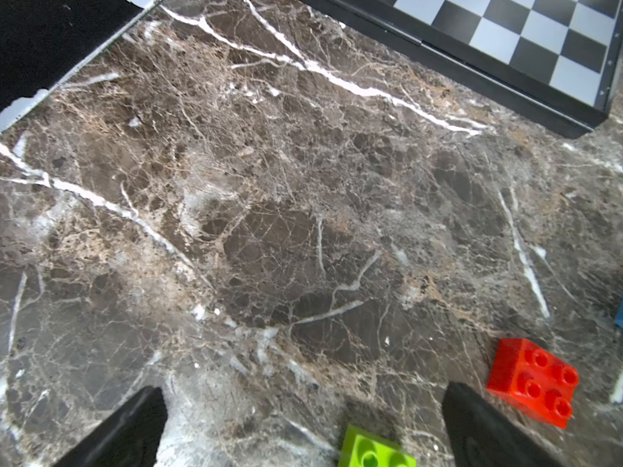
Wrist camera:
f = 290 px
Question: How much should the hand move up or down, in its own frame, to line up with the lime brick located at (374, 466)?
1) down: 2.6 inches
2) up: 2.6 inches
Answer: 1)

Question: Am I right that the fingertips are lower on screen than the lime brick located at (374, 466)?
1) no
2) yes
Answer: 1)

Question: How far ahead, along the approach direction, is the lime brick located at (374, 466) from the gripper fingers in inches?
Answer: 0.5 inches

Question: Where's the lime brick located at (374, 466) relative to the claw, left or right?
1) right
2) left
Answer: 1)

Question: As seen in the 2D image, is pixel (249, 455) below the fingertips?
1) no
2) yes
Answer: 2)

